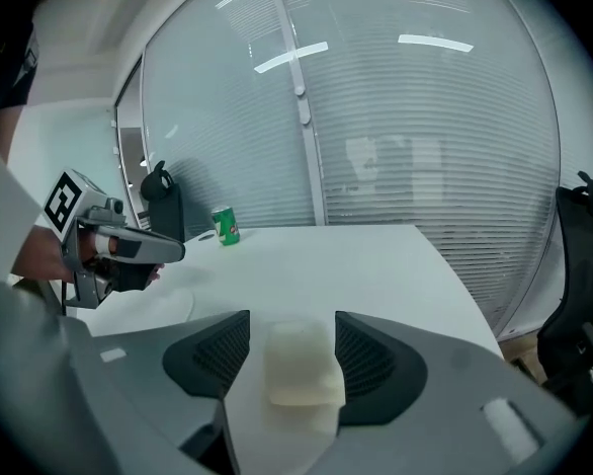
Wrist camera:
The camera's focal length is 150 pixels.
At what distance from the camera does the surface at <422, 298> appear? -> About 0.157 meters.
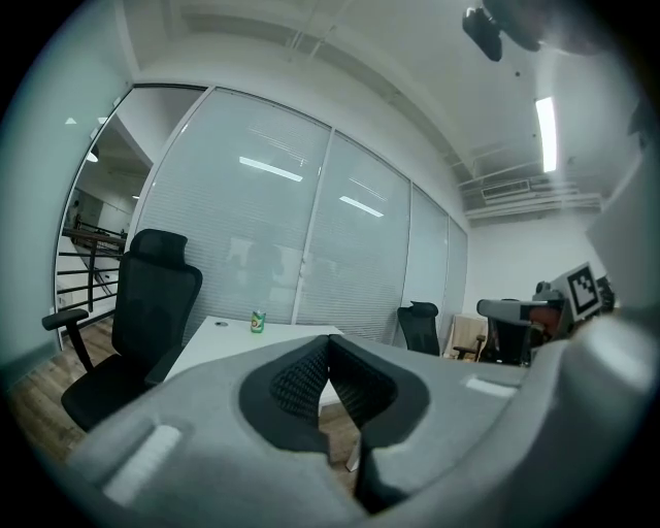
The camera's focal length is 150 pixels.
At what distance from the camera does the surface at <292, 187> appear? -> About 1.014 meters.
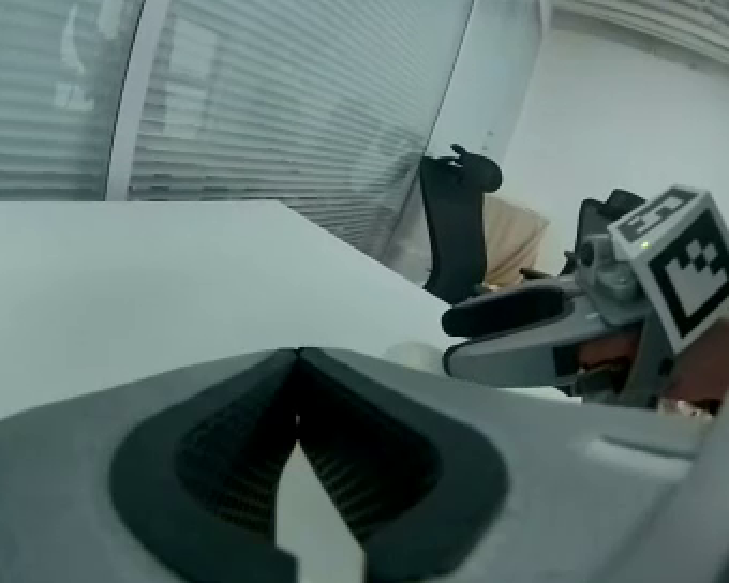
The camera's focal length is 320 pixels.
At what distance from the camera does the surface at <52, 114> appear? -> About 0.236 meters.
